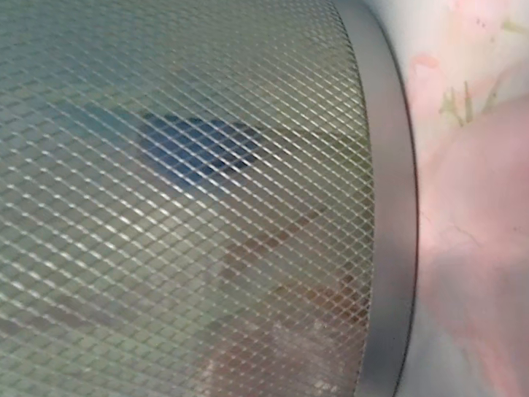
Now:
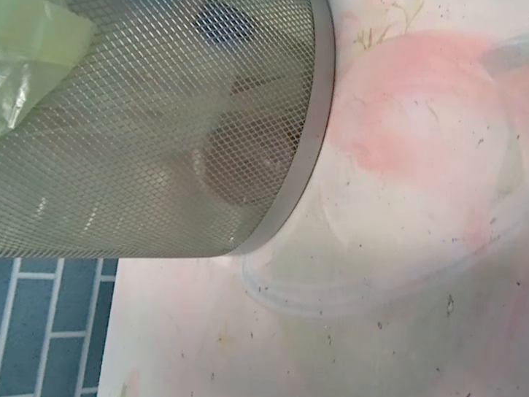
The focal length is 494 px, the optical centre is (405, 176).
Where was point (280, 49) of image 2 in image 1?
[308, 162]
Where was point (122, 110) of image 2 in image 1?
[0, 392]
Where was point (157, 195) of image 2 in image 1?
out of view
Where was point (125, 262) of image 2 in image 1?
hidden
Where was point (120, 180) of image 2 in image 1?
out of view
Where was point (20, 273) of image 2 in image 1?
out of view
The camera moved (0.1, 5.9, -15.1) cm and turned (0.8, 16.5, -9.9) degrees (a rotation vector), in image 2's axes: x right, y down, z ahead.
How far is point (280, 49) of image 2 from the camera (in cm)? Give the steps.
Same point in image 1: (308, 162)
Lens distortion: small, but non-square pixels can throw off triangulation
Estimated depth: about 29.0 cm
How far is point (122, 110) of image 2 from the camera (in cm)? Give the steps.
Same point in image 1: (0, 392)
Lens distortion: small, but non-square pixels can throw off triangulation
Estimated depth: about 23.5 cm
